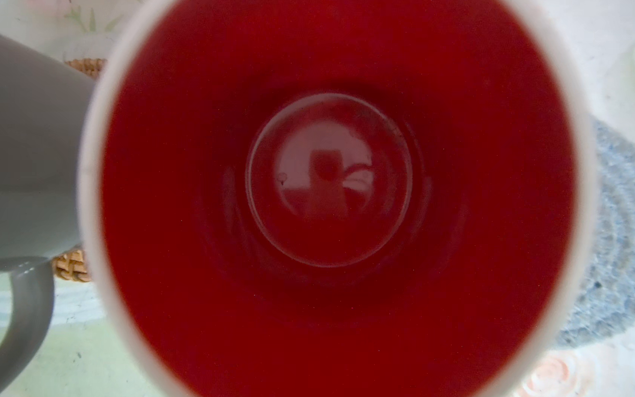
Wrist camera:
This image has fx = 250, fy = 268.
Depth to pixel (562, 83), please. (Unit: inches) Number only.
1.5
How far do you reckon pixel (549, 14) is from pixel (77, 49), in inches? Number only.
9.6
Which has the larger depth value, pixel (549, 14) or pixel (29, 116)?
pixel (549, 14)
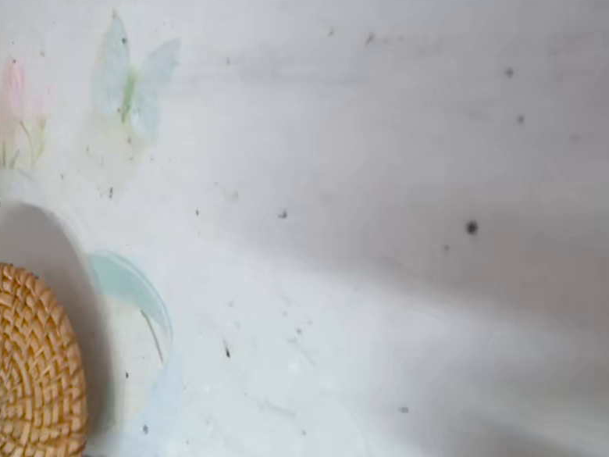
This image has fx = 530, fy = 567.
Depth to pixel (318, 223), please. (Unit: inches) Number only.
5.2
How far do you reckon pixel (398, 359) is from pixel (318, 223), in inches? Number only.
1.4
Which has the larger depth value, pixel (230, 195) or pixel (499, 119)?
pixel (230, 195)
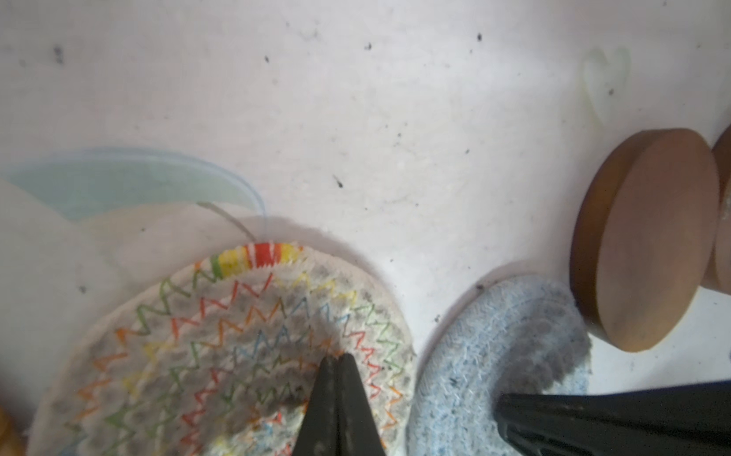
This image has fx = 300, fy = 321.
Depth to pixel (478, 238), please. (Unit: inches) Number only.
4.9
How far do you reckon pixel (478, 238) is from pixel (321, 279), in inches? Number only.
2.7
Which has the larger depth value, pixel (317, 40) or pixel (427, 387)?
pixel (427, 387)
